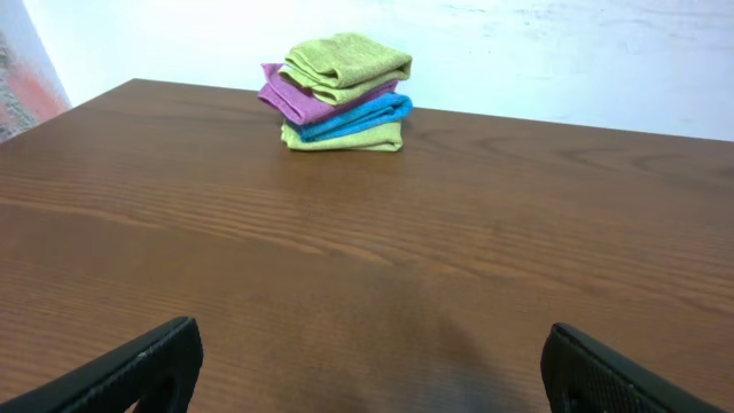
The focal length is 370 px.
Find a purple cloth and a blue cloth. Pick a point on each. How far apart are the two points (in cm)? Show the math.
Purple cloth: pixel (299, 104), depth: about 44.0 cm
Blue cloth: pixel (385, 109), depth: about 48.0 cm
Gap in the image plane: about 10.3 cm
Depth gap = 48.0 - 44.0 = 4.0 cm
Straight-line distance = sqrt(gap in the image plane^2 + depth gap^2) = sqrt(10.3^2 + 4.0^2) = 11.0 cm
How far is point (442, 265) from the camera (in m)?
0.329
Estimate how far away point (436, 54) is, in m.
0.589
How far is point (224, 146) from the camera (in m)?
0.481
